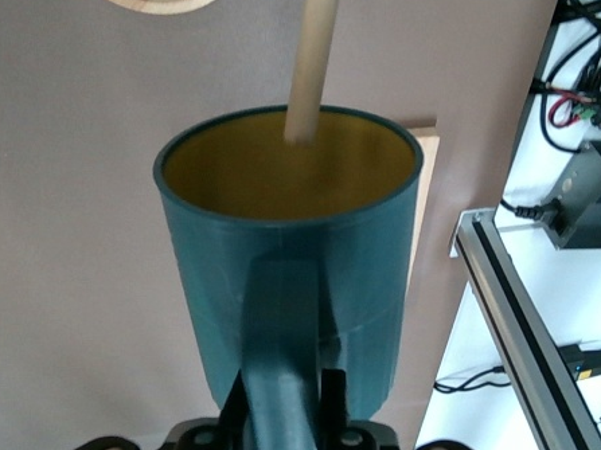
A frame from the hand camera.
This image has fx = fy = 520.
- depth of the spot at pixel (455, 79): 0.450 metres
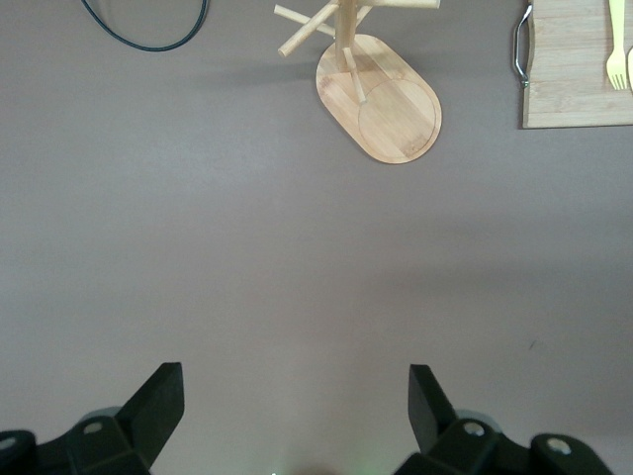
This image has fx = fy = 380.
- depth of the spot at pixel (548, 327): 0.642 metres
